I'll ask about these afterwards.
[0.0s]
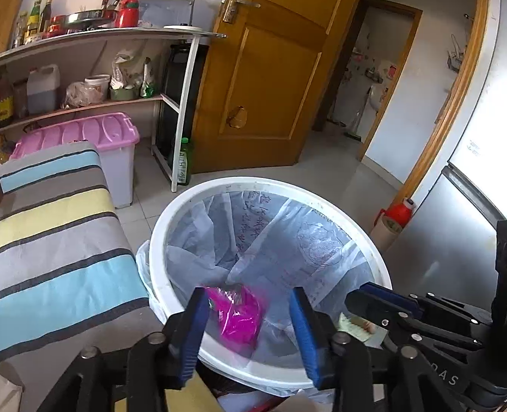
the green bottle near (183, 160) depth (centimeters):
102.7
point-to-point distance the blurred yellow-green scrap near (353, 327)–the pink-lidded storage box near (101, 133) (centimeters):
94.5
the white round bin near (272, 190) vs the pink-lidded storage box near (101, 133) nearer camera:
white round bin
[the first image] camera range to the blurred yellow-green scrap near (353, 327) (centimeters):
15.7
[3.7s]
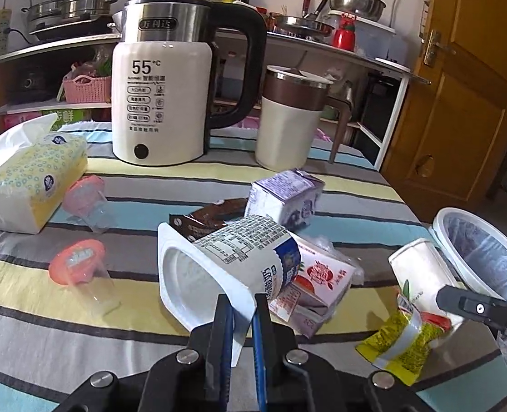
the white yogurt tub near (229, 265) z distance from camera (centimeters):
12.1
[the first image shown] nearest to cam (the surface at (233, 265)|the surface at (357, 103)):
surface at (233, 265)
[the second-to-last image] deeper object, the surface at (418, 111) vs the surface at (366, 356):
surface at (418, 111)
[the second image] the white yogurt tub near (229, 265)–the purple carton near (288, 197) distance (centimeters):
11.7
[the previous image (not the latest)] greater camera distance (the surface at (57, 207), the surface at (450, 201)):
surface at (450, 201)
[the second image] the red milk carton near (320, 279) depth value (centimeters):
17.7
